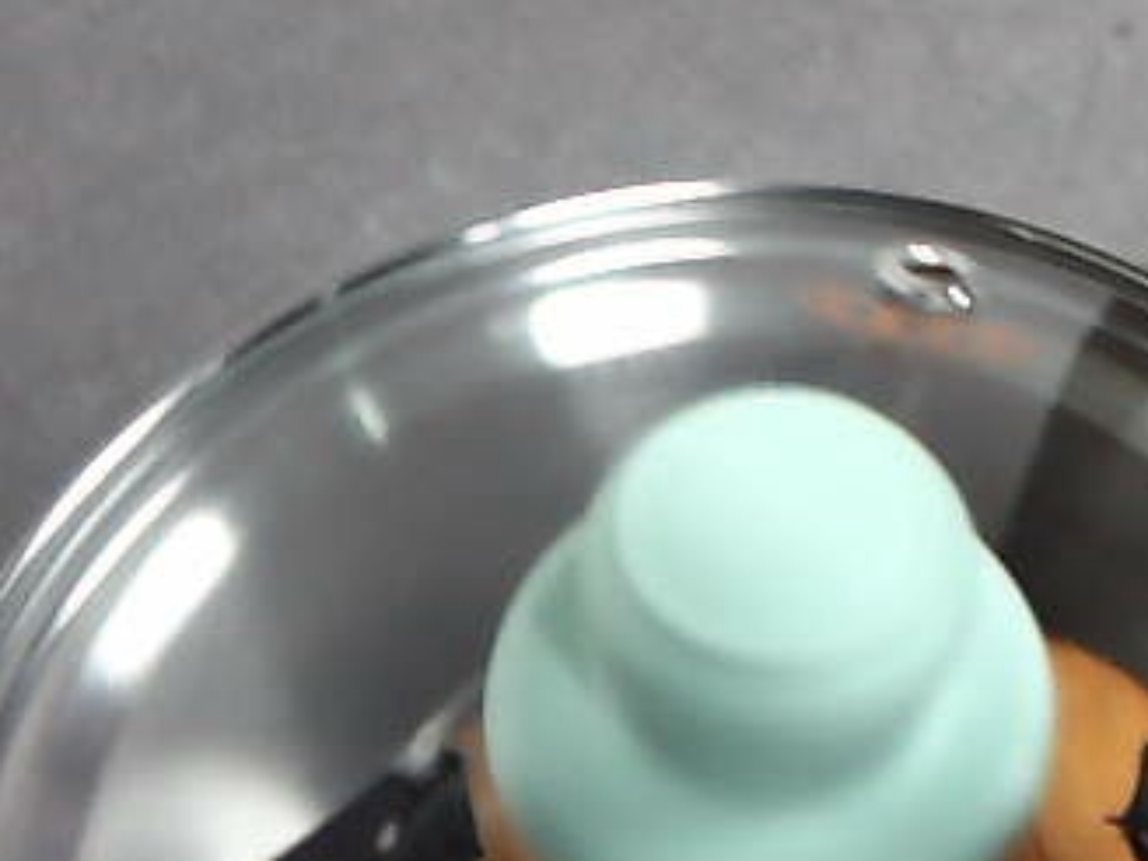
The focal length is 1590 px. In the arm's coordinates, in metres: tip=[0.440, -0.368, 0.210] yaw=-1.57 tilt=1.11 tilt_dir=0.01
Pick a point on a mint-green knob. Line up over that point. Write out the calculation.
Mint-green knob: pixel (768, 680)
Where the gripper would land: (819, 793)
Offset right in the picture ≈ -0.004 m
Offset up in the picture ≈ 0.003 m
Picture right, in the arm's axes = (cos(yaw), sin(yaw)) = (cos(-1.57), sin(-1.57)) = (0.001, -1.000)
Picture up, in the arm's axes = (-sin(yaw), cos(yaw)) = (1.000, 0.001)
Move = offset right × picture right + offset up × picture up = -0.004 × (0.001, -1.000) + 0.003 × (1.000, 0.001) = (0.003, 0.004) m
Target = tip + move = (0.440, -0.368) + (0.003, 0.004) = (0.443, -0.364) m
Distance to move = √(0.003² + 0.004²) = 0.005 m
Lined up before moving (within 0.02 m)? 0.005 < 0.02, so yes
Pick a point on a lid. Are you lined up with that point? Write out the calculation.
Lid: pixel (264, 593)
Where the gripper would land: (819, 793)
Offset right in the picture ≈ -0.064 m
Offset up in the picture ≈ 0.047 m
Picture right, in the arm's axes = (cos(yaw), sin(yaw)) = (cos(-1.57), sin(-1.57)) = (0.001, -1.000)
Picture up, in the arm's axes = (-sin(yaw), cos(yaw)) = (1.000, 0.001)
Move = offset right × picture right + offset up × picture up = -0.064 × (0.001, -1.000) + 0.047 × (1.000, 0.001) = (0.047, 0.064) m
Target = tip + move = (0.440, -0.368) + (0.047, 0.064) = (0.487, -0.304) m
Distance to move = √(0.047² + 0.064²) = 0.079 m
Lined up (within 0.02 m)? 0.079 ≥ 0.02, so no
